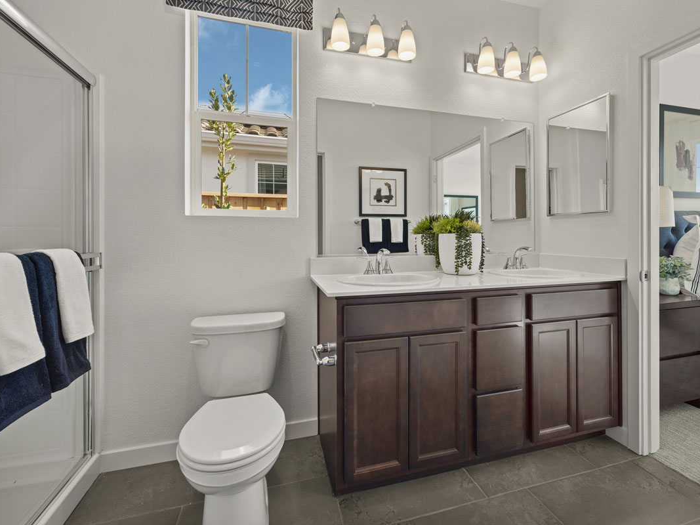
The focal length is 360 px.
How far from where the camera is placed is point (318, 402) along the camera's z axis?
202 cm

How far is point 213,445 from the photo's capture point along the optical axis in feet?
3.98

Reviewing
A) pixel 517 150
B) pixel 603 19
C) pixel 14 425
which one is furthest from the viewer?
pixel 517 150

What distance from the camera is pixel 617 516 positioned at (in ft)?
4.49

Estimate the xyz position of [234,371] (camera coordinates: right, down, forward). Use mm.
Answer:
(-528, 499, 1654)

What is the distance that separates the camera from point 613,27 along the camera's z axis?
6.13 ft

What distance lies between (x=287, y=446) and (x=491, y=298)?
52.0 inches

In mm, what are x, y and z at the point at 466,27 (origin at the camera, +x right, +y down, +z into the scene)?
(738, -1487, 2248)

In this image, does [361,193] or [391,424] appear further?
[361,193]

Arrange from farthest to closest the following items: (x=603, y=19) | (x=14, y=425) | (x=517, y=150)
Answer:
(x=517, y=150), (x=603, y=19), (x=14, y=425)

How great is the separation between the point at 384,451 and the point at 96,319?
145cm

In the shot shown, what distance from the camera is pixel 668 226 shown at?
2.34 m

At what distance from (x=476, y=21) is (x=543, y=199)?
122 centimetres

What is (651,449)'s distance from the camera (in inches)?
69.3

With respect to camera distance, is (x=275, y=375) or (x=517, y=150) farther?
(x=517, y=150)

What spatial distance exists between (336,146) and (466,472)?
180cm

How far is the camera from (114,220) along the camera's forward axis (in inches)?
68.9

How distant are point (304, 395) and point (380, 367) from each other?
0.71 metres

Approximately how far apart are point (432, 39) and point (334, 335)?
1903 millimetres

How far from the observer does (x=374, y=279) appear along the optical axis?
184 cm

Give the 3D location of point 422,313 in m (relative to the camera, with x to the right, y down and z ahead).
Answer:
(0.32, 0.22, 1.54)

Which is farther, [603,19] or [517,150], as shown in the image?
[517,150]

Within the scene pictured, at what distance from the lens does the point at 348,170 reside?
2.05m
